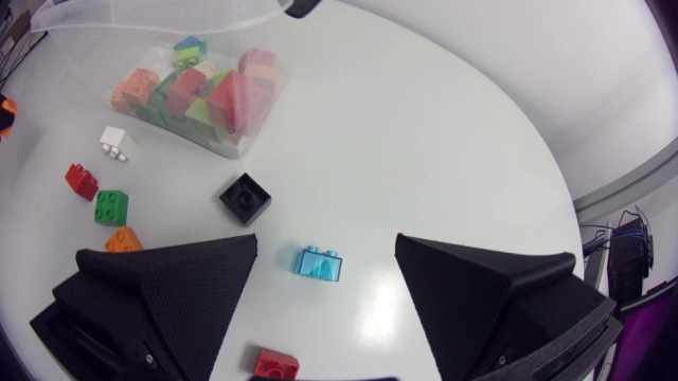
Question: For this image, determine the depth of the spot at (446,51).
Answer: about 16.1 in

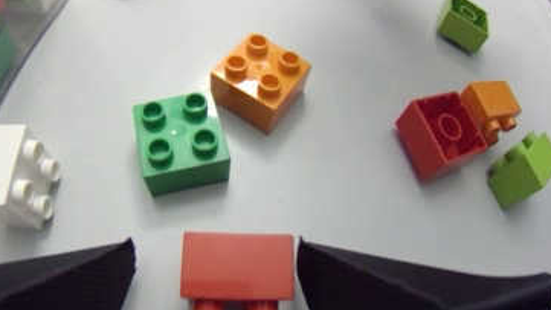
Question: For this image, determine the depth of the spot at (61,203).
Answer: about 4.7 in

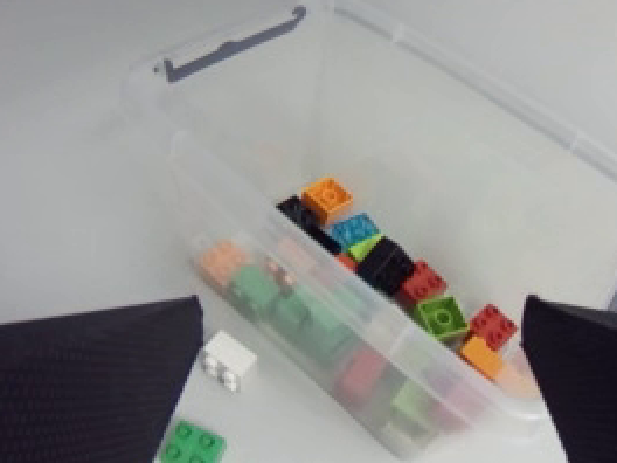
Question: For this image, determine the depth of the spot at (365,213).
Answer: about 17.7 in

